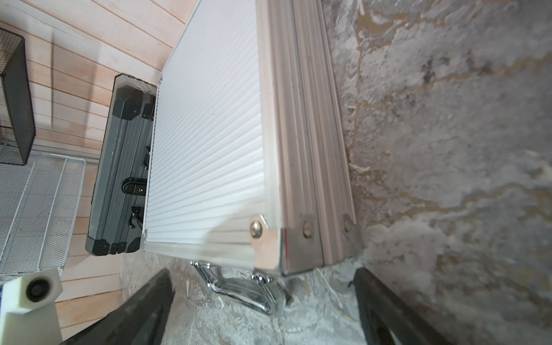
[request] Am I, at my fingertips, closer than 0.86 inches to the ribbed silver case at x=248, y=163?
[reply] no
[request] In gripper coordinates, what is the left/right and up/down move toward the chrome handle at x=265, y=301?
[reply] 0.1 centimeters left, 6.6 centimeters down.
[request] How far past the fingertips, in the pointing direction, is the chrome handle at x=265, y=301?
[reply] 3.0 centimeters.
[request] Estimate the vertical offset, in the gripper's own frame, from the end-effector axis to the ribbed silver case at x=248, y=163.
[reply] 5.0 centimeters up.
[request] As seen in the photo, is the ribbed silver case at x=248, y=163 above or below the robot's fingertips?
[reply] Above.
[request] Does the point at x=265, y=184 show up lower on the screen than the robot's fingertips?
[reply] No.
